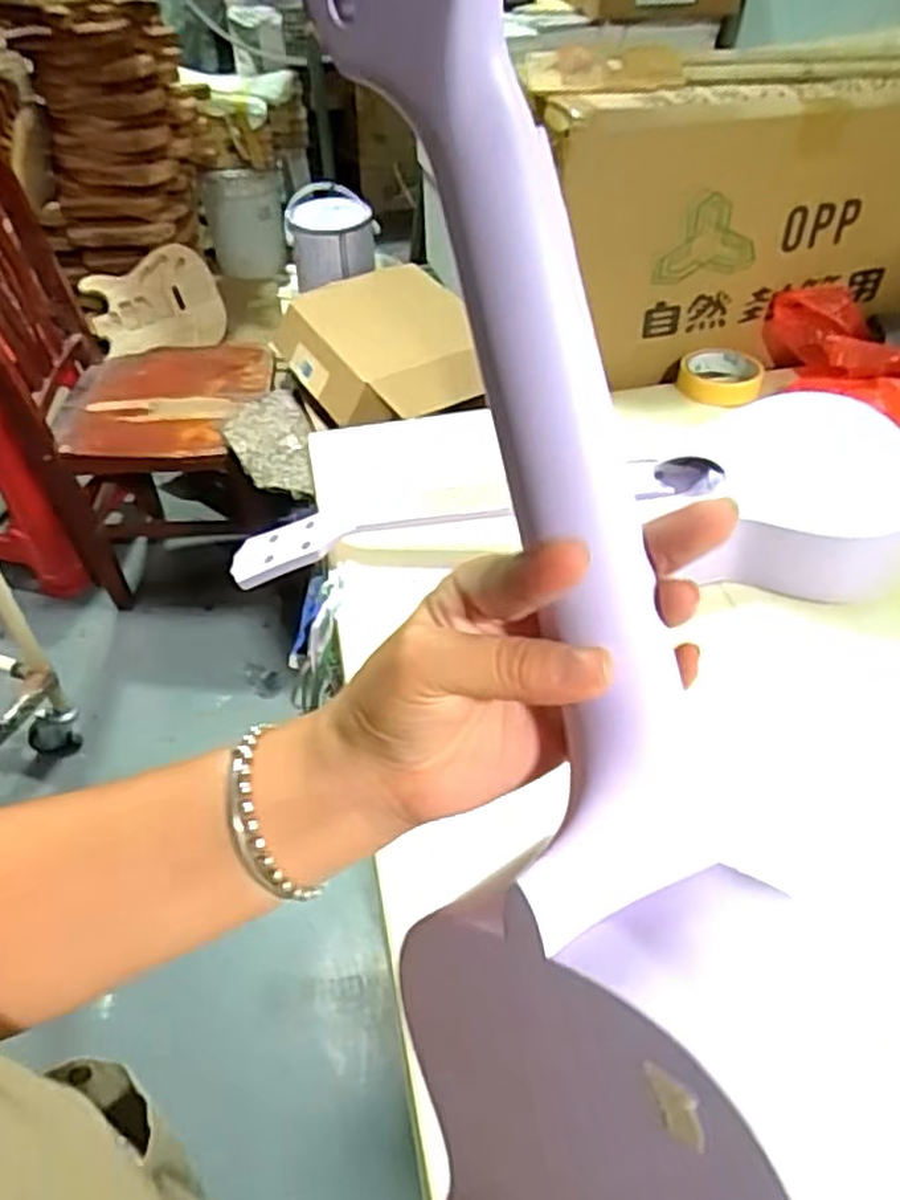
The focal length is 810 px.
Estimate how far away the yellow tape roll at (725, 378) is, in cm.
89.8
